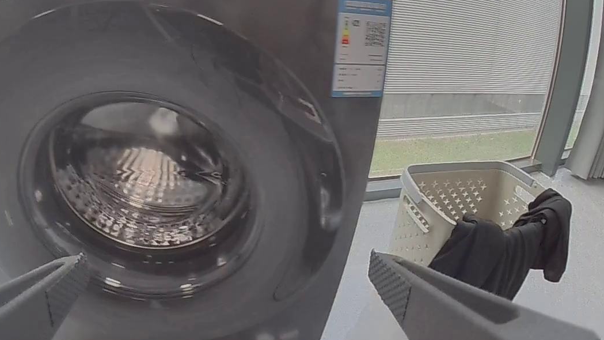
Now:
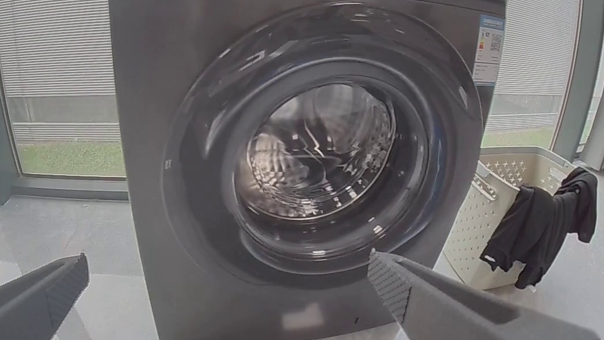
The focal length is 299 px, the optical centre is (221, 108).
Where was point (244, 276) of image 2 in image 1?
[82, 302]
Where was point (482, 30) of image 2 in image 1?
[344, 18]
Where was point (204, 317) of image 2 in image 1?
[64, 337]
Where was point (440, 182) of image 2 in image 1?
[303, 222]
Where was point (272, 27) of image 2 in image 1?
[25, 40]
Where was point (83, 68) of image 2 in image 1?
hidden
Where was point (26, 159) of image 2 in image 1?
out of view
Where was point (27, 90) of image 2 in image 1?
out of view
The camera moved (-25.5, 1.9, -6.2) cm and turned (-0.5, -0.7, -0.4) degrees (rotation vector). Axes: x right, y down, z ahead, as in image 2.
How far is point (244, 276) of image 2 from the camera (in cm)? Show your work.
Match in image 1: (82, 302)
Lens distortion: too large to triangulate
Estimated depth ≈ 46.3 cm
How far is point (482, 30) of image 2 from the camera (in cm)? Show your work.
Match in image 1: (344, 18)
Lens distortion: too large to triangulate
Estimated depth ≈ 34.8 cm
